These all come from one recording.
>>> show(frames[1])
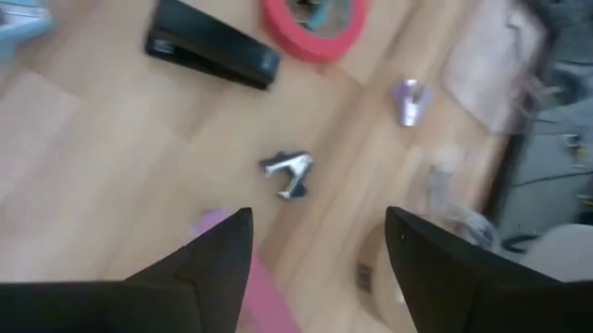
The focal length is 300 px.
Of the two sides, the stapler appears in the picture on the left.
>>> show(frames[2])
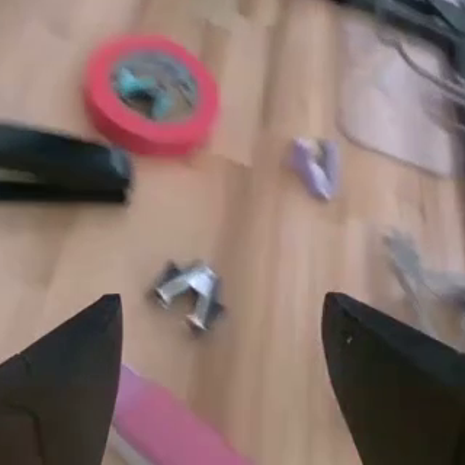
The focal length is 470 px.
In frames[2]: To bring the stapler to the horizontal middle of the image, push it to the right.
